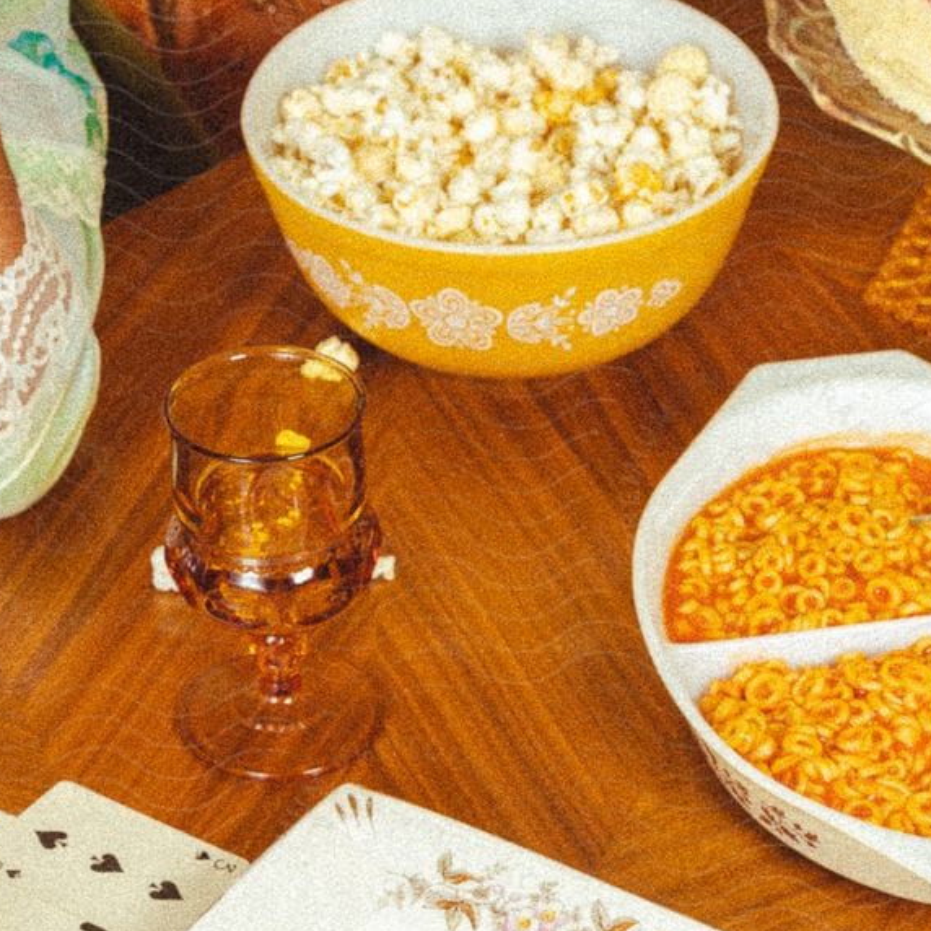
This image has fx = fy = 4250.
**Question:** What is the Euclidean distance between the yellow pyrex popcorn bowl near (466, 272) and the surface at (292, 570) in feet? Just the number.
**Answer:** 0.6

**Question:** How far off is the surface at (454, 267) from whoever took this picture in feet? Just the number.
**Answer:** 5.2

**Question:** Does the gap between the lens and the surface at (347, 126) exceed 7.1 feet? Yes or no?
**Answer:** No.

